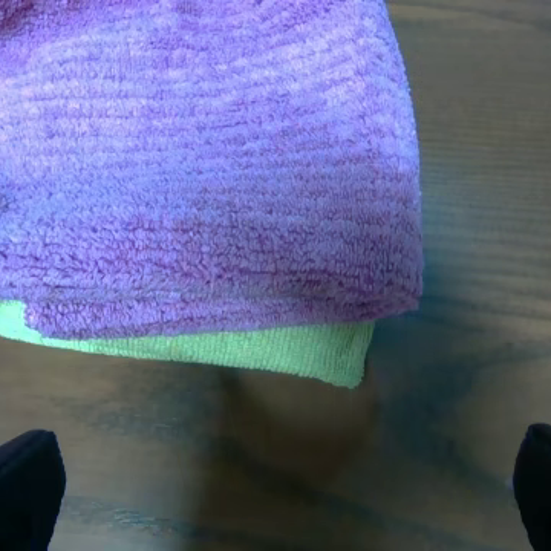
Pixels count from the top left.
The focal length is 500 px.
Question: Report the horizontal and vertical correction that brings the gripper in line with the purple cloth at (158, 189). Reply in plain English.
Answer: The end effector points straight at the purple cloth at (158, 189) after shifting 35 millimeters to the left and 31 millimeters up.

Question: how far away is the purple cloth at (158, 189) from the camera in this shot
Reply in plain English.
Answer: In camera coordinates, the purple cloth at (158, 189) has a depth of 147 millimeters.

